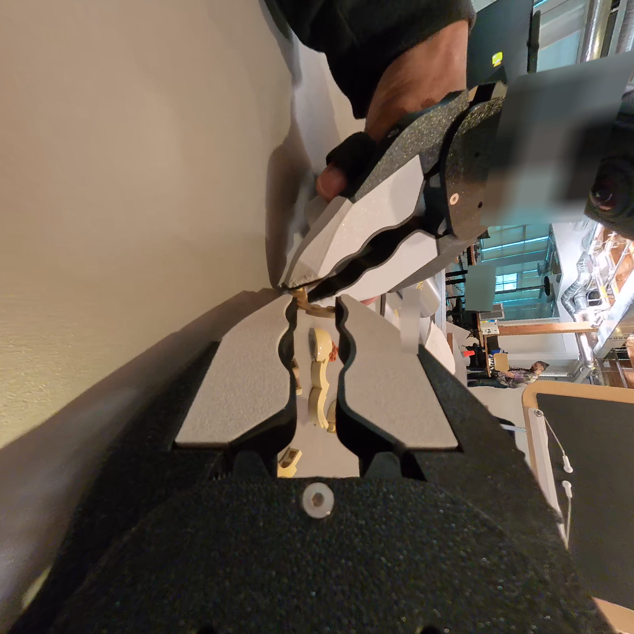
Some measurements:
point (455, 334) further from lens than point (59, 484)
yes
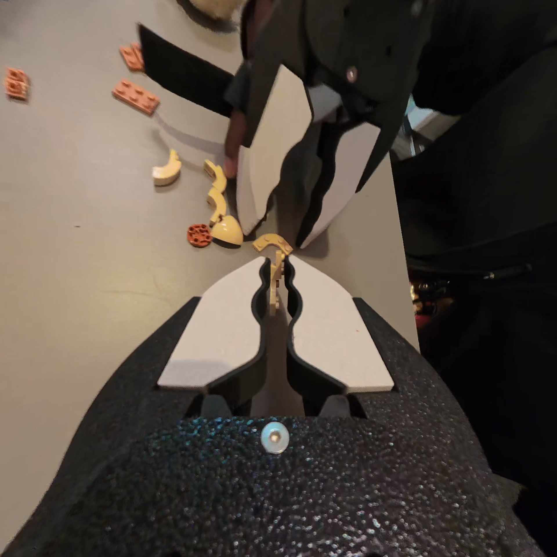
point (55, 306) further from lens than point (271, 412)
no
